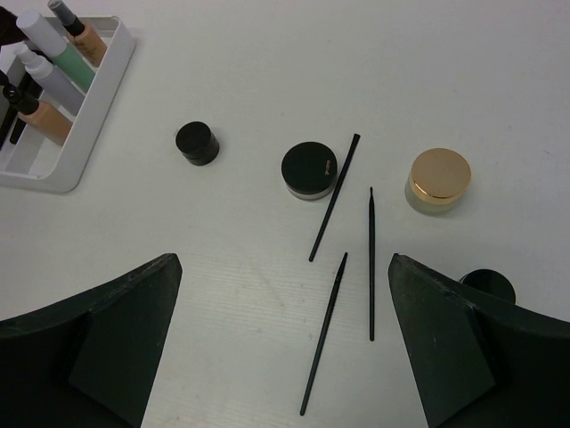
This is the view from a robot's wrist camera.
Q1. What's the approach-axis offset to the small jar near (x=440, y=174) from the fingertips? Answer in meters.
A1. 0.168

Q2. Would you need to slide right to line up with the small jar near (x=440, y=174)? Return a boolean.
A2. True

